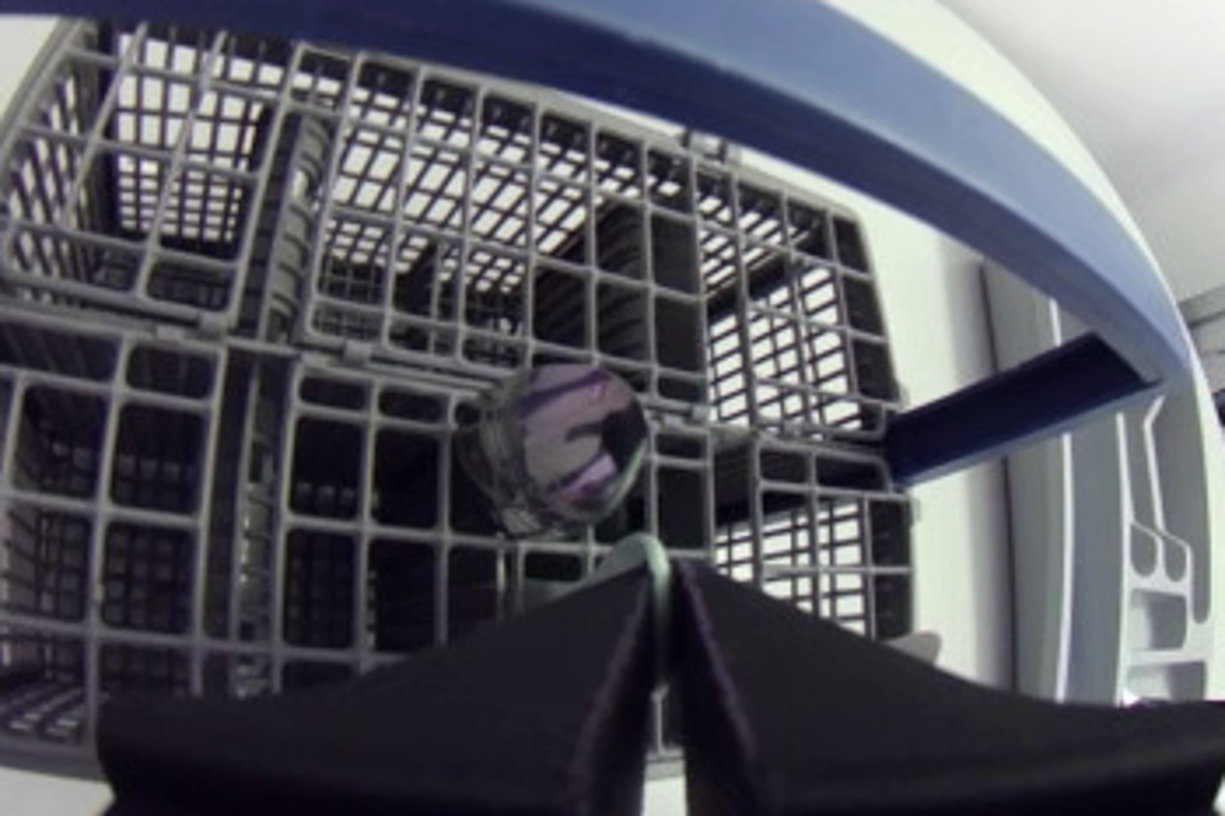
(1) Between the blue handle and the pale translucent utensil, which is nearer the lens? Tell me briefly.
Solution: The blue handle is closer.
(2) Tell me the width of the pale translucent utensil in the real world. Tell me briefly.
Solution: 3.0 cm, roughly.
